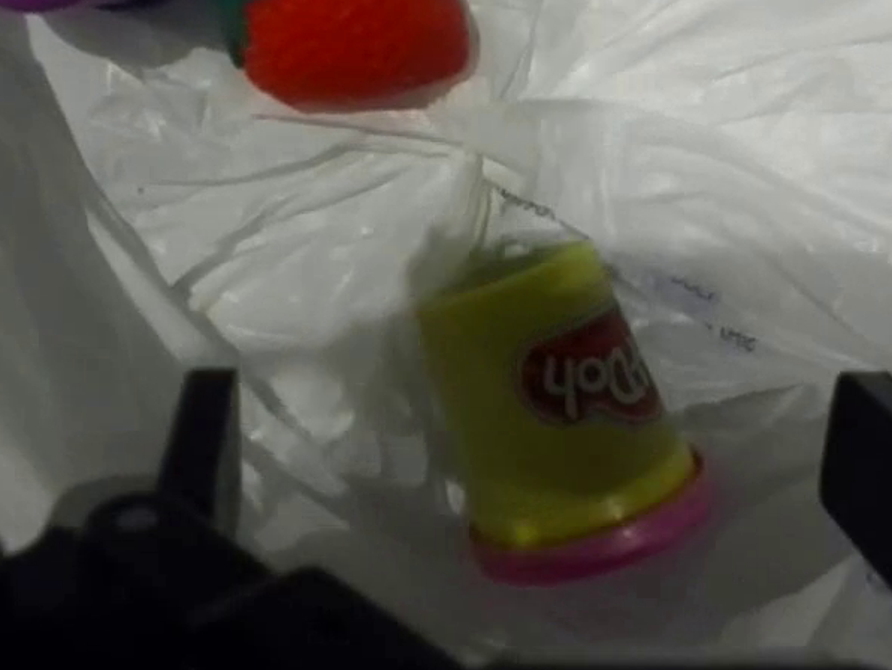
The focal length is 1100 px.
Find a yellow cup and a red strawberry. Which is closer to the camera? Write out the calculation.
Yellow cup: pixel (574, 455), depth ≈ 21.5 cm
Red strawberry: pixel (348, 36), depth ≈ 19.2 cm
Comparison: 19.2 < 21.5
Answer: red strawberry
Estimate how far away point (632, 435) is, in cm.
21.6
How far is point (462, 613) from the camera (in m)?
0.244
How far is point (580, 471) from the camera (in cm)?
21.5
